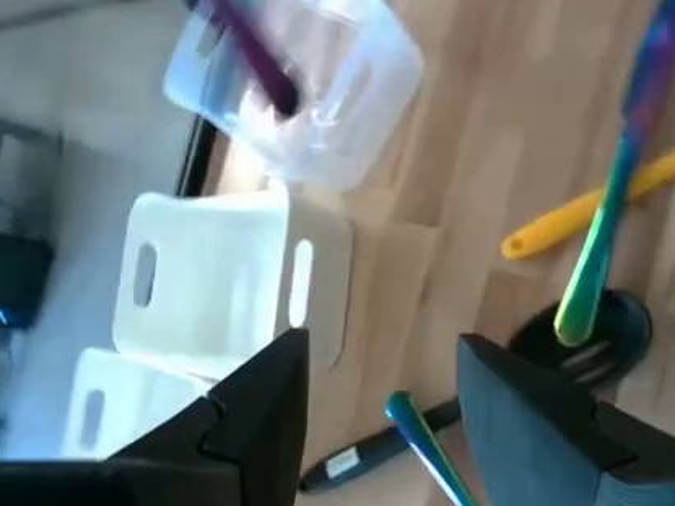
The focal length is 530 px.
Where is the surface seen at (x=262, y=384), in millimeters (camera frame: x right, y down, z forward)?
(-11, 20, 80)

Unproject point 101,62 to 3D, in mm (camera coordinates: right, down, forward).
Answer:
(-1236, -996, 2765)

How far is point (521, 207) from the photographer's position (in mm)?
327

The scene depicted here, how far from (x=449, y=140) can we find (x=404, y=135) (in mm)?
39

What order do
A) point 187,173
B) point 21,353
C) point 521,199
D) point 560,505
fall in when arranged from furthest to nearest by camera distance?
1. point 21,353
2. point 187,173
3. point 521,199
4. point 560,505

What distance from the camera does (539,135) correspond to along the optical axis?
12.94 inches

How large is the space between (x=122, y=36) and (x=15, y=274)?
130.7 cm

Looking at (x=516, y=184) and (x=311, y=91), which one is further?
(x=311, y=91)

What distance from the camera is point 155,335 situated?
1.514ft

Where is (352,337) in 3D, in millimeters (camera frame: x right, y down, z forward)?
(11, 63, 391)

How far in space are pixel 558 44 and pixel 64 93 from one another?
10.644 ft

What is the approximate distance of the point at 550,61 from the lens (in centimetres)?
33.2

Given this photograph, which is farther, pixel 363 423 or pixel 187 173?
pixel 187 173

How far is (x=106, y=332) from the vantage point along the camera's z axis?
88.97 inches

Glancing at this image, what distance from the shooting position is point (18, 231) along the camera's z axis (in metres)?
2.812

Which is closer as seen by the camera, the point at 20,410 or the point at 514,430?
the point at 514,430

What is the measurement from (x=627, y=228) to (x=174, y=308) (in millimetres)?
368

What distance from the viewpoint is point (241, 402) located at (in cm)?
7.4

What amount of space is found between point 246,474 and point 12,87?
4224 mm

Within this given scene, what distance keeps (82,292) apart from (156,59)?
1.138 meters

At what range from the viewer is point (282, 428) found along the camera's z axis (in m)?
0.079

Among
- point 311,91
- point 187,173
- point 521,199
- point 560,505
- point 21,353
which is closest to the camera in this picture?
point 560,505

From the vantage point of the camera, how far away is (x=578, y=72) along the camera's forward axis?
320 mm
